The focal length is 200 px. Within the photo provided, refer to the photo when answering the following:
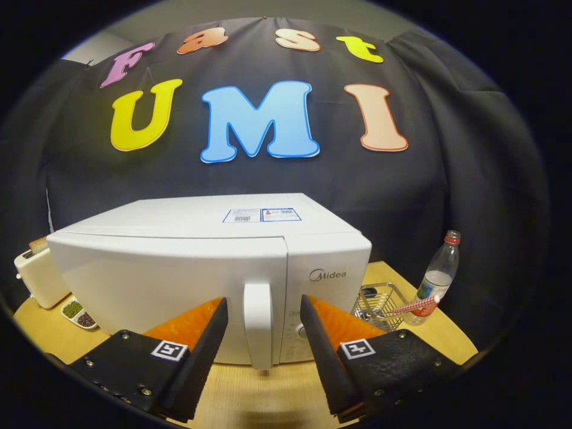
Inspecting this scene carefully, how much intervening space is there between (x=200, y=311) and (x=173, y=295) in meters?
0.048

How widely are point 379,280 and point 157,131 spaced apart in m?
0.827

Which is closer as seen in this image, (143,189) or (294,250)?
(294,250)

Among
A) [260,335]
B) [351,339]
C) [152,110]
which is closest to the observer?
[351,339]

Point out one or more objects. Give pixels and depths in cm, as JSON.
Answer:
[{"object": "microwave", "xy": [213, 262], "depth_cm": 12.4}, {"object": "door handle", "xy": [258, 322], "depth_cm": 11.8}]

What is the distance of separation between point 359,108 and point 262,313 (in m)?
0.638

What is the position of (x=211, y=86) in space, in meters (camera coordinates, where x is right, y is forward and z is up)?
(-0.227, 0.471, 0.490)

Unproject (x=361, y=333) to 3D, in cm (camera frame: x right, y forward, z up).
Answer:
(4.4, 8.2, -7.3)

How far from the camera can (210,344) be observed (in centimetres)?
7.8

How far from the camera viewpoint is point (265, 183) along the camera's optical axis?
55.4cm

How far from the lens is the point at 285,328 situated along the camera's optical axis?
0.156 metres

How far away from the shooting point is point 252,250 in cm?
12.9

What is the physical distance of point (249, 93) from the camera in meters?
0.489

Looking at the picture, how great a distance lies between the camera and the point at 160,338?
6.5 centimetres

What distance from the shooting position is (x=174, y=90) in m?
0.454

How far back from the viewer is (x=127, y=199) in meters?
0.499

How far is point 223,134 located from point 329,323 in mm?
583

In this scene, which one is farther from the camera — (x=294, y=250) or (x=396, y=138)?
(x=396, y=138)
